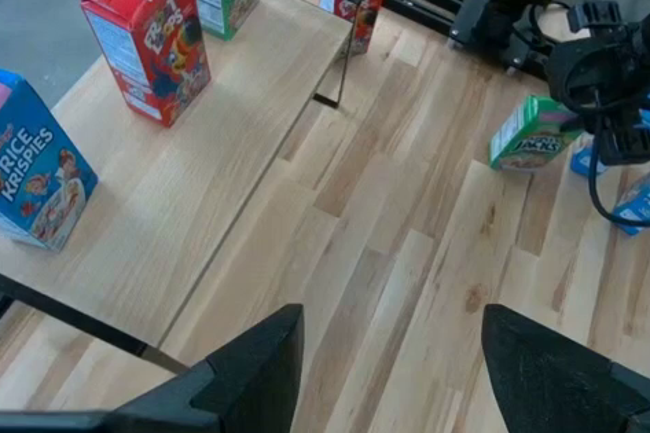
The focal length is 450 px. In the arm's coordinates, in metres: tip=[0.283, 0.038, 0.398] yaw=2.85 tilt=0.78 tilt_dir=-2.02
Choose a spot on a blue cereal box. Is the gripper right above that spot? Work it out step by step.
Blue cereal box: pixel (0, 160)
Going straight down, the gripper lands at: (313, 418)
Offset right in the image ≈ -0.213 m
Offset up in the image ≈ 0.135 m
Image right, in the arm's axes = (cos(yaw), sin(yaw)) = (cos(2.85), sin(2.85)) = (-0.958, 0.287)
Image up, in the arm's axes = (-sin(yaw), cos(yaw)) = (-0.287, -0.958)
Move = offset right × image right + offset up × image up = -0.213 × (-0.958, 0.287) + 0.135 × (-0.287, -0.958) = (0.165, -0.190) m
Target = tip + move = (0.283, 0.038) + (0.165, -0.190) = (0.448, -0.152) m
Distance to move = √(0.165² + (-0.190)²) = 0.252 m
Lined up (within 0.02 m)? 0.252 ≥ 0.02, so no
